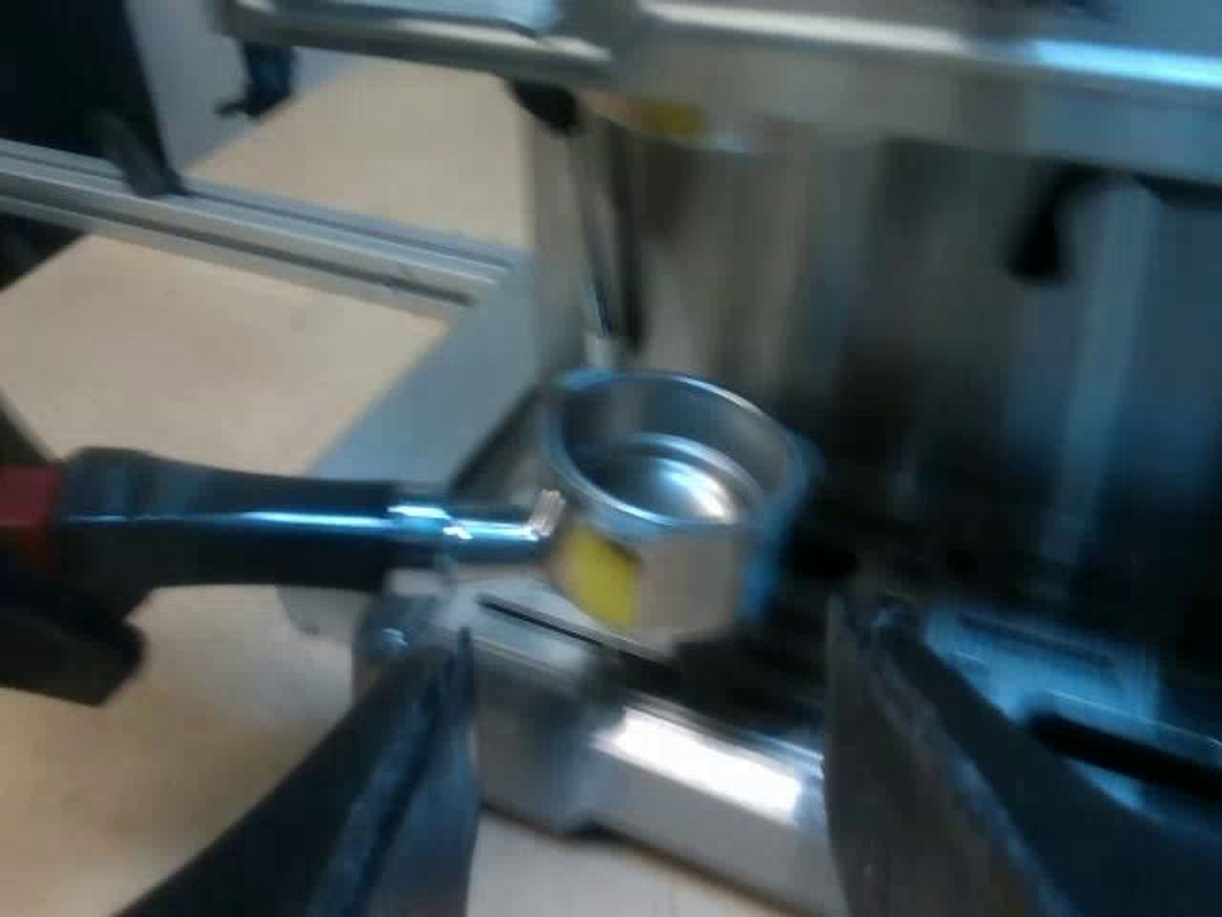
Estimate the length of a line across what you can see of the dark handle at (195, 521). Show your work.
Actual span ≈ 7.5 cm
Edge pixels: (50, 521), (394, 521)
Apparent span = 394 − 50 = 344 px
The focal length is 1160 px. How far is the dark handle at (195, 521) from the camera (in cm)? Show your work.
Depth = focal length × actual span ÷ apparent span = 1160 × 7.5 ÷ 344 = 25.3 cm
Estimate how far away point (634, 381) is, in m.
0.294
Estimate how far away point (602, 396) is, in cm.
29.2
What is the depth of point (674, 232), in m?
0.364
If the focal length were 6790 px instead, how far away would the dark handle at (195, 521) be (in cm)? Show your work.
Depth = focal length × actual span ÷ apparent span = 6790 × 7.5 ÷ 344 = 148.0 cm
